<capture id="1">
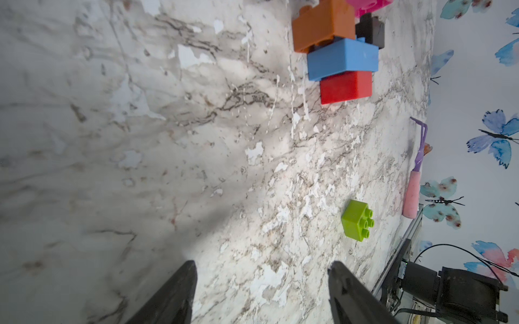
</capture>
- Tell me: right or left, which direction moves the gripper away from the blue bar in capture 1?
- Left
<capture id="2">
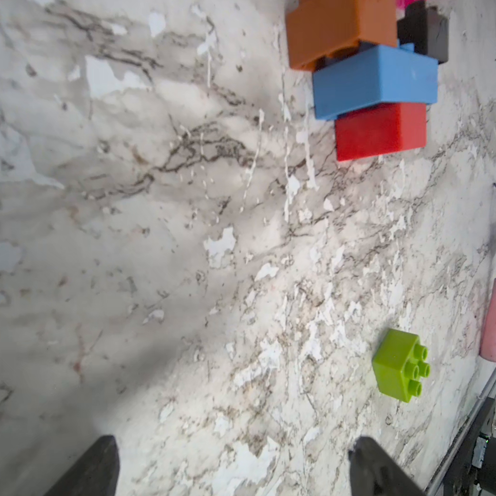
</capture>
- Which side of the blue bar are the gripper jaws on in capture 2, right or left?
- Left
